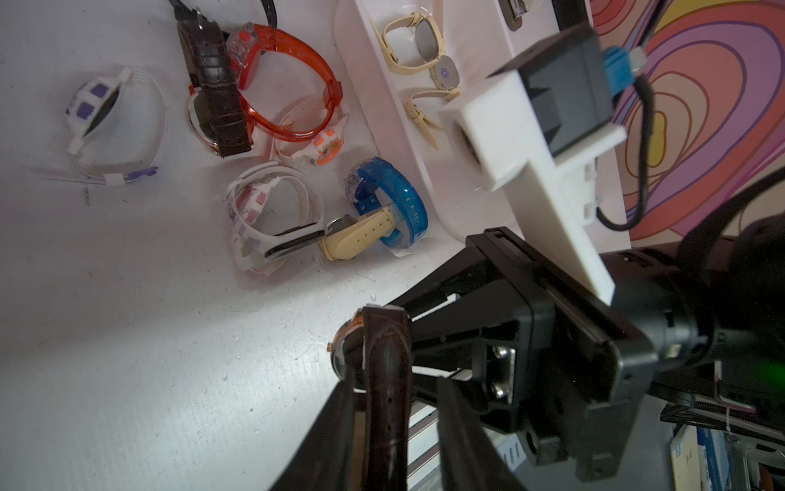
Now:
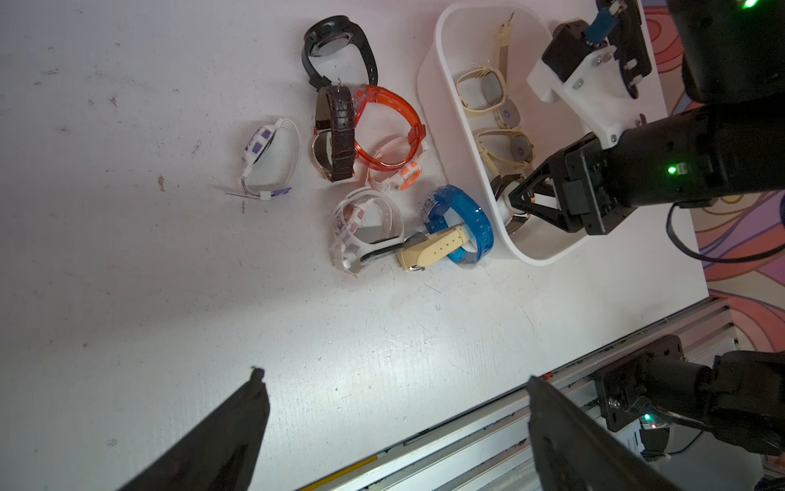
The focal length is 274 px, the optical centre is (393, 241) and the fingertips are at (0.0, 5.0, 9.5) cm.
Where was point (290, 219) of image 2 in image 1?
[165, 208]
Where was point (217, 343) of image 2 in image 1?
[65, 385]
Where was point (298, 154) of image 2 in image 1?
[165, 119]
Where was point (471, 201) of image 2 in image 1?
[401, 177]
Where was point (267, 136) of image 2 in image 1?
[102, 94]
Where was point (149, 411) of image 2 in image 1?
out of view
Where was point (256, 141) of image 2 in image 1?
[83, 100]
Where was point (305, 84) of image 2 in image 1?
[171, 21]
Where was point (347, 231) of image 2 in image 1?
[242, 221]
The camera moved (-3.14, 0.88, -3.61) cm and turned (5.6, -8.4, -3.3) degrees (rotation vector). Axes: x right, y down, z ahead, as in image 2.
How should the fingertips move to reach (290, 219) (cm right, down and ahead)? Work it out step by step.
Same point in image 1: (165, 208)
Lens distortion: small
Without the rotation = (165, 208) rotated by (-5.6, 8.4, 3.3) degrees = (229, 226)
Disparity in x = 229 - 290 = -61 px
Pixels from centre = 229 - 393 = -164 px
Depth = (focal length * move right - pixels from centre * move ahead) / disparity = (274 * (-3.14) - (-164) * (-3.61)) / (-61) = (-860.36 - 592.04) / (-61) = -1452.4 / (-61) = 23.8 cm
Right of the camera = (x - centre x) * depth / focal length = (290 - 393) * 23.8 / 274 = -8.9 cm
Down from the camera = (y - centre y) * depth / focal length = (219 - 241) * 23.8 / 274 = -1.9 cm
From the fingertips = (right, down, depth) - fingertips = (-8.9, -1.9, 23.8) - (0.0, 5.0, 9.5) = (-8.9, -6.9, 14.3) cm
Would closing now pinch that exact spot? no
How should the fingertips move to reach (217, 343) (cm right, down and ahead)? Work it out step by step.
Same point in image 1: (65, 385)
Lens distortion: small
Without the rotation = (65, 385) rotated by (-5.6, 8.4, 3.3) degrees = (129, 380)
Disparity in x = 129 - 217 = -88 px
Pixels from centre = 129 - 393 = -264 px
Depth = (focal length * move right - pixels from centre * move ahead) / disparity = (274 * (-3.14) - (-264) * (-3.61)) / (-88) = (-860.36 - 953.04) / (-88) = -1813.4 / (-88) = 20.6 cm
Right of the camera: about -13.2 cm
Down from the camera: about 7.2 cm
From the fingertips = (right, down, depth) - fingertips = (-13.2, 7.2, 20.6) - (0.0, 5.0, 9.5) = (-13.2, 2.2, 11.1) cm
Would closing now pinch that exact spot? no
